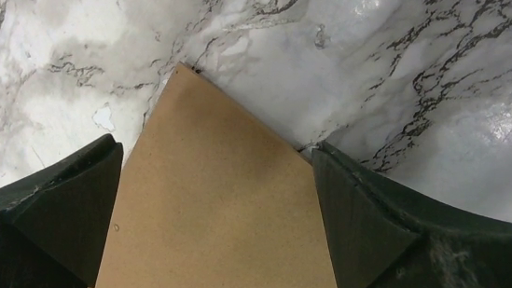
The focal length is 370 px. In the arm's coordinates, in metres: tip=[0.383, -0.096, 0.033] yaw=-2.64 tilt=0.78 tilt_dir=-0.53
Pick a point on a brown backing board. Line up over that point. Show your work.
Brown backing board: pixel (216, 242)
Spot straight below the gripper: (239, 136)
Error right in the picture ≈ -0.016 m
Error up in the picture ≈ -0.062 m
Picture right, in the arm's axes = (cos(yaw), sin(yaw)) = (cos(-2.64), sin(-2.64)) = (-0.877, -0.481)
Picture up, in the arm's axes = (-sin(yaw), cos(yaw)) = (0.481, -0.877)
Move = error right · picture right + error up · picture up = -0.016 · (-0.877, -0.481) + (-0.062) · (0.481, -0.877) = (-0.016, 0.062) m
Target = tip + move = (0.383, -0.096) + (-0.016, 0.062) = (0.367, -0.034) m
Length of the move = √((-0.016)² + 0.062²) = 0.064 m
Already lined up (within 0.02 m)? 0.064 ≥ 0.02, so no
